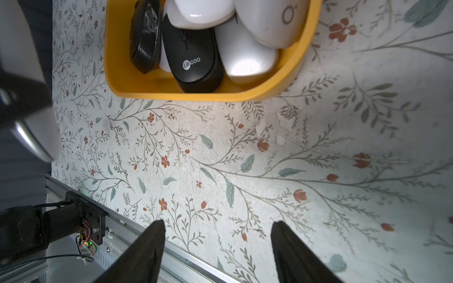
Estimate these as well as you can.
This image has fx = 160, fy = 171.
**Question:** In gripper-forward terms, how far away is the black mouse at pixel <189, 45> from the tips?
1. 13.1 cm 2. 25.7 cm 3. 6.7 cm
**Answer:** 1.

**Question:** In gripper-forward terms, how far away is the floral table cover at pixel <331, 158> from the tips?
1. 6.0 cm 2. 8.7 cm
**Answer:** 1.

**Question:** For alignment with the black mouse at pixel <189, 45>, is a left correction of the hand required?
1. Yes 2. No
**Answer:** 1.

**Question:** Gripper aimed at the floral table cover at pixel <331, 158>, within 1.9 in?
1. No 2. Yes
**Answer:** 1.

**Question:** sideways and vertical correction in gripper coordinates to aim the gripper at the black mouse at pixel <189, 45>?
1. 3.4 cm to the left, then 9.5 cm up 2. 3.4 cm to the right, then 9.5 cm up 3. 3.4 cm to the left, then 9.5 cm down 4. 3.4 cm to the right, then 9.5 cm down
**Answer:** 1.

